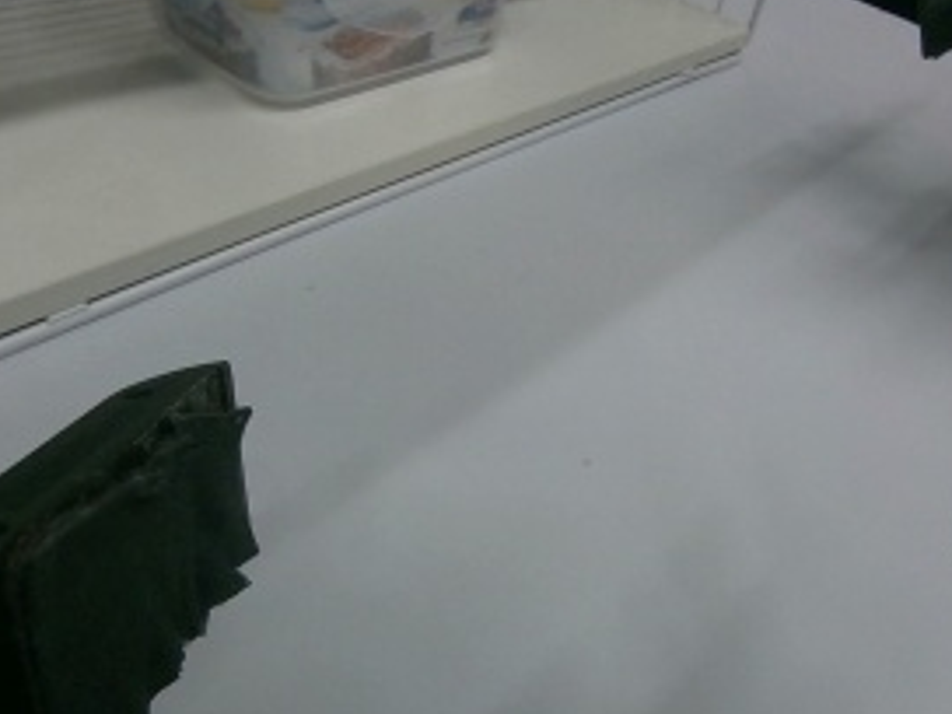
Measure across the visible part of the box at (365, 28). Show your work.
Real span: about 11.8 cm
Edges: (169, 28), (495, 28)
Apparent span = 495 - 169 = 326 px
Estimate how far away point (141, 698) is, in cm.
6.9
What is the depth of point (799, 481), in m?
0.198
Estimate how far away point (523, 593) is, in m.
0.163
